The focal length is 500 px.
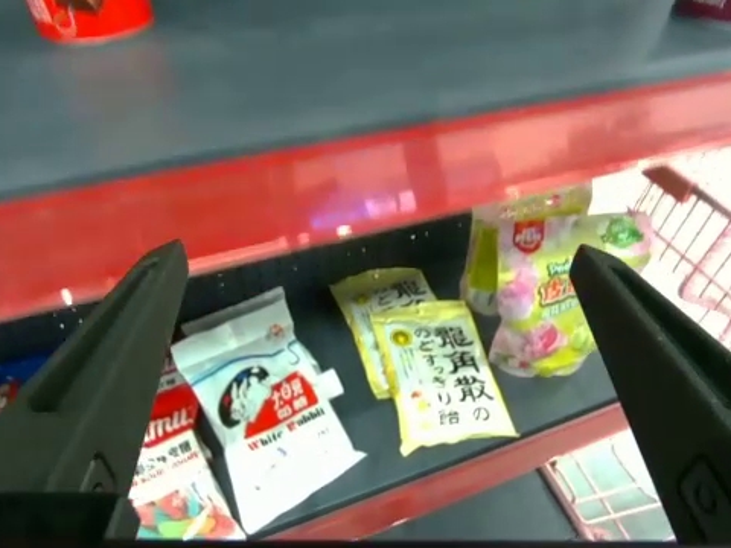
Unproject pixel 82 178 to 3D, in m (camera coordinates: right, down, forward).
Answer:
(-0.104, -0.035, 0.180)

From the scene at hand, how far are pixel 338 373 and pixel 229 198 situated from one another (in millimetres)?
442

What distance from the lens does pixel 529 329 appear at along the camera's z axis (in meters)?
0.57

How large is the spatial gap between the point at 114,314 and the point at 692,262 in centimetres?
64.3

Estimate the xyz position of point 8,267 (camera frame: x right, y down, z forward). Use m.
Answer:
(-0.131, -0.003, 0.177)

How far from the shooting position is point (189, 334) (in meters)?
0.60

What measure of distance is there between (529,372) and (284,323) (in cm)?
30.3

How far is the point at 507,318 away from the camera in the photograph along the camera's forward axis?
57.6 centimetres

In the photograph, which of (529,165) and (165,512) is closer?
(529,165)

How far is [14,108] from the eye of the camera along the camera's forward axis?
0.732ft

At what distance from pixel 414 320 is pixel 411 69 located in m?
0.43

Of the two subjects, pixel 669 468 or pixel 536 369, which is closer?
pixel 669 468

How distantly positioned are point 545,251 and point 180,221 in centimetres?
43.6

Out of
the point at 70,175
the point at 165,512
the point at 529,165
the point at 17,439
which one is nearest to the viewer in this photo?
the point at 17,439

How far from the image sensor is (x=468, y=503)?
35.14 inches

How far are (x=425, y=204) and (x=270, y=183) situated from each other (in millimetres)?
70

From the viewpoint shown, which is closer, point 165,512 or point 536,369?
point 165,512

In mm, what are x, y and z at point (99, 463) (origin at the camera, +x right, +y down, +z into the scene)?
(-43, 31, 79)

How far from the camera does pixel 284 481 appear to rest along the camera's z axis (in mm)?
500

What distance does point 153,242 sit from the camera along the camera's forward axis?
0.19 meters

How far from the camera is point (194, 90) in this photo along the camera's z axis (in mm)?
234

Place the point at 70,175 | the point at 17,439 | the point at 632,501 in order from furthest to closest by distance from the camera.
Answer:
the point at 632,501
the point at 70,175
the point at 17,439

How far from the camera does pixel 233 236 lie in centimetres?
19.9
